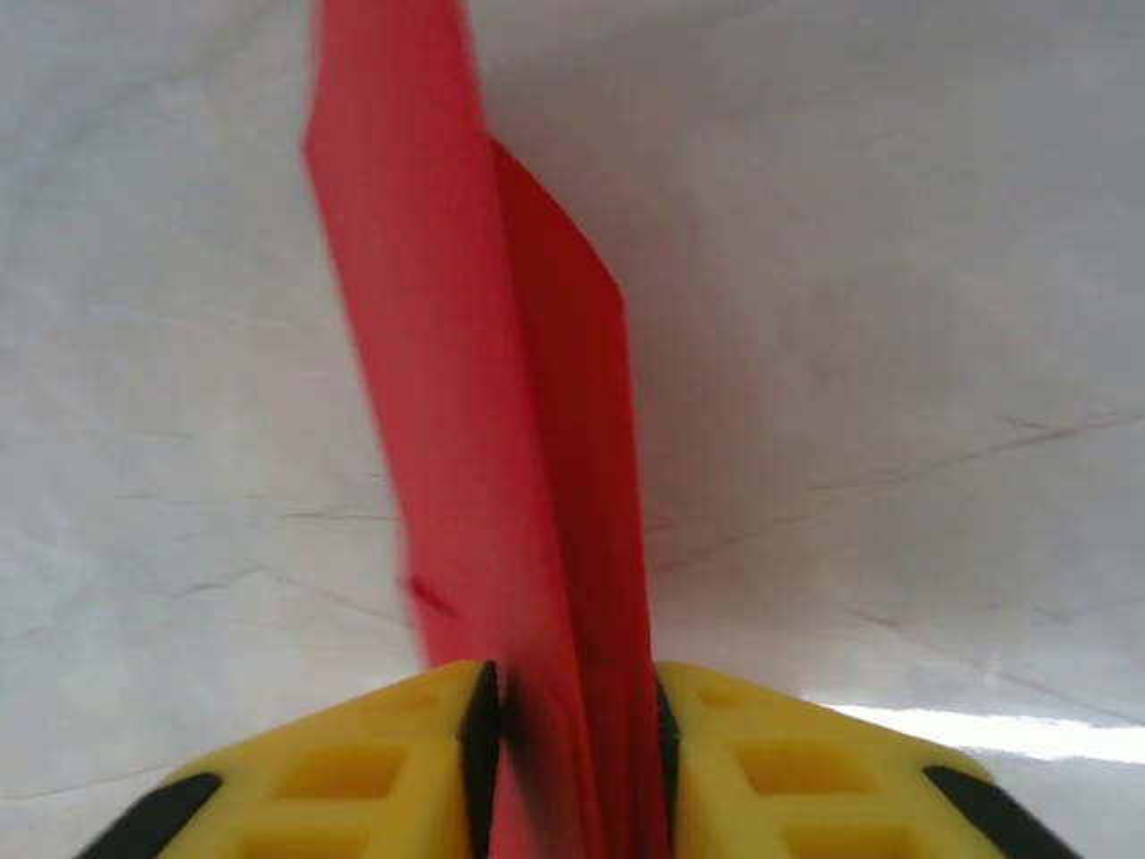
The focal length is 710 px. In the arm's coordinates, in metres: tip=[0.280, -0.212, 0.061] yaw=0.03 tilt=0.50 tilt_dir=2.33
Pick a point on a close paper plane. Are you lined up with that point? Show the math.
Close paper plane: at (519, 448)
Where the gripper would land: (568, 697)
Offset right in the picture ≈ -0.016 m
Offset up in the picture ≈ 0.029 m
Picture right, in the arm's axes = (cos(yaw), sin(yaw)) = (cos(0.03), sin(0.03)) = (1.000, 0.030)
Picture up, in the arm's axes = (-sin(yaw), cos(yaw)) = (-0.030, 1.000)
Move = offset right × picture right + offset up × picture up = -0.016 × (1.000, 0.030) + 0.029 × (-0.030, 1.000) = (-0.017, 0.029) m
Target = tip + move = (0.280, -0.212) + (-0.017, 0.029) = (0.263, -0.183) m
Distance to move = √((-0.017)² + 0.029²) = 0.034 m
Lined up (within 0.02 m)? 0.034 ≥ 0.02, so no
